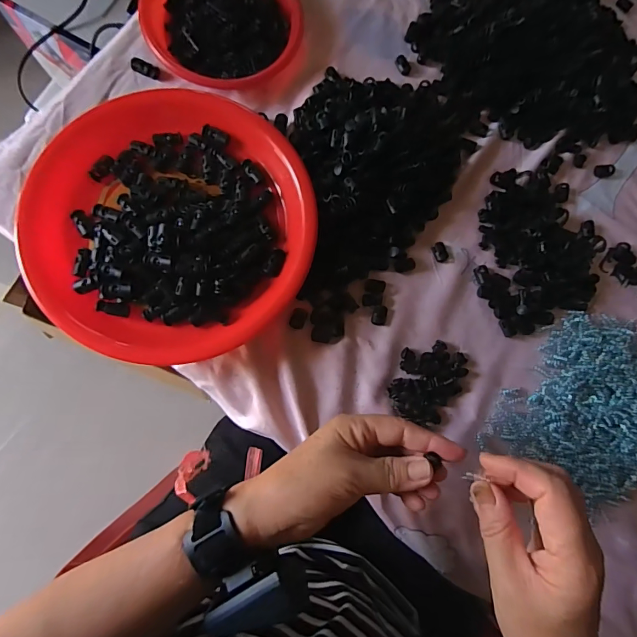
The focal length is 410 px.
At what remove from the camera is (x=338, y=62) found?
44.9 cm

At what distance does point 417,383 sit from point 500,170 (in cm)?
25.6

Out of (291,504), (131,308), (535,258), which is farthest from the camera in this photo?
(535,258)

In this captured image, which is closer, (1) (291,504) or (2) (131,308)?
(1) (291,504)

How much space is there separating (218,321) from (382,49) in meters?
0.360

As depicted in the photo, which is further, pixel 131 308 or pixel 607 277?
pixel 607 277

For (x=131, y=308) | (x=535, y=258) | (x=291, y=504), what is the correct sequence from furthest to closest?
(x=535, y=258)
(x=131, y=308)
(x=291, y=504)

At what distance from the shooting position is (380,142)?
0.393 meters

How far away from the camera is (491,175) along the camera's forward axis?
44.5 cm

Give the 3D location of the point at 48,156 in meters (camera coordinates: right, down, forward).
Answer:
(-0.248, -0.149, 0.386)

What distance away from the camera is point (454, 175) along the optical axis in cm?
43.4

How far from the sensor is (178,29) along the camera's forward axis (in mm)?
427

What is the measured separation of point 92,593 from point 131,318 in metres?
0.208

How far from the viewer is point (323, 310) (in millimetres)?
408

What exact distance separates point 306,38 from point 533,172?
0.291 m

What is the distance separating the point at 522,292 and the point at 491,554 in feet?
0.875

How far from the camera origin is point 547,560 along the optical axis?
9.29 inches

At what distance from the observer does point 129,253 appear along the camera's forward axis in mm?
373

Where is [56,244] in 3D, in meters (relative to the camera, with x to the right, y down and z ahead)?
(-0.235, -0.067, 0.377)

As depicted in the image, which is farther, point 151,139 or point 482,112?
point 482,112

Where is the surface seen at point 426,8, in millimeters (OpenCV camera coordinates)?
(127, -364, 472)

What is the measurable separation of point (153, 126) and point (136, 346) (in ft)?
0.705

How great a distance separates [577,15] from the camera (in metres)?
0.443
